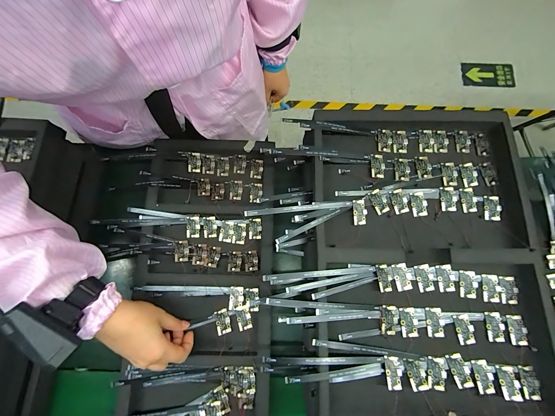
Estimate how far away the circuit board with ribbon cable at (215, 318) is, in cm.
39.9
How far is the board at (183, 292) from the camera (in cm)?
40.5
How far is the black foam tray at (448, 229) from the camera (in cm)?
36.9
